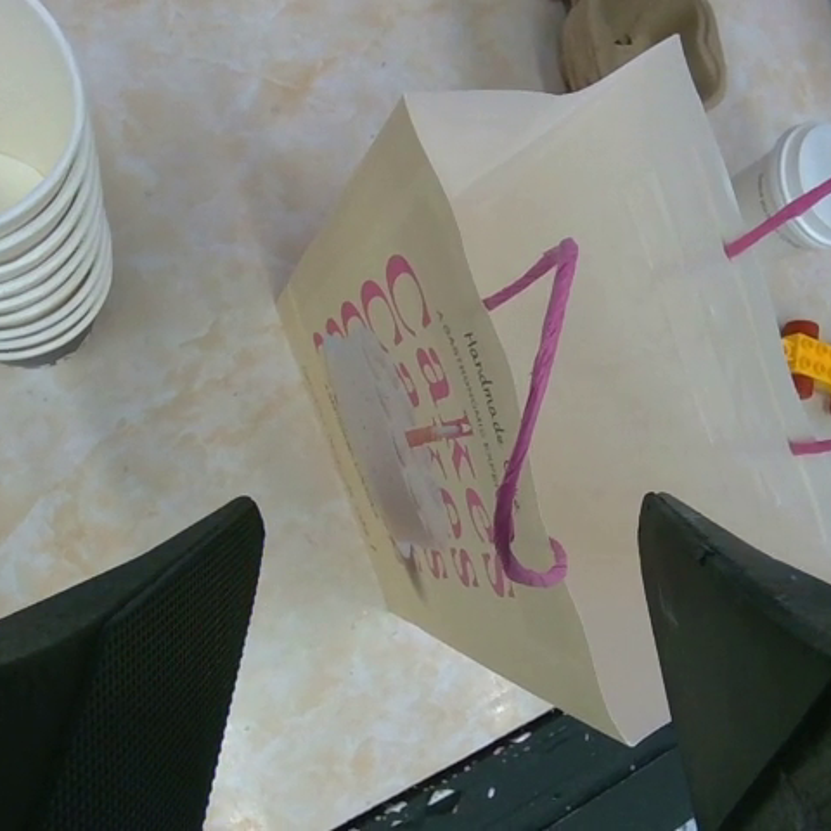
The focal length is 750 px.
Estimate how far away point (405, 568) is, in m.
0.397
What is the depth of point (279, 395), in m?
0.465
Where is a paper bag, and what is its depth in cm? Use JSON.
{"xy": [705, 437], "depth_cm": 27.3}
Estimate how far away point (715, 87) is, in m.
0.527
